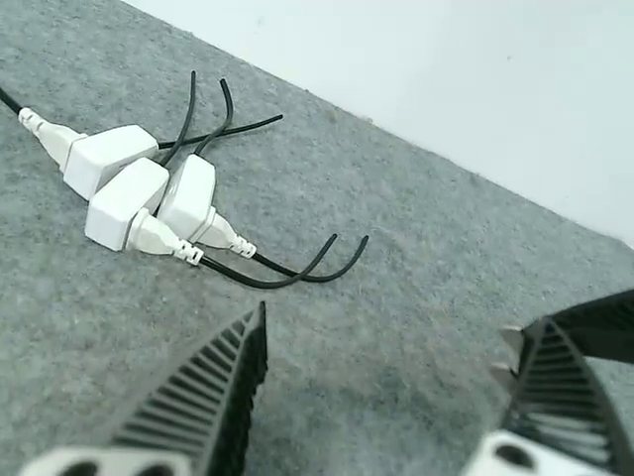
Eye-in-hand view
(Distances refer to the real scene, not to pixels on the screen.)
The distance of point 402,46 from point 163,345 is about 340 millimetres.
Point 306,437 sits 201 millimetres from the camera.
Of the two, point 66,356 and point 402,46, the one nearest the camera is point 66,356.
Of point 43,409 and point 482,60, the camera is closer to point 43,409.
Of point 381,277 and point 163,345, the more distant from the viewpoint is point 381,277.
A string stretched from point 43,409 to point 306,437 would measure 106 millimetres.
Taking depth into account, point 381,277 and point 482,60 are 253 millimetres apart.
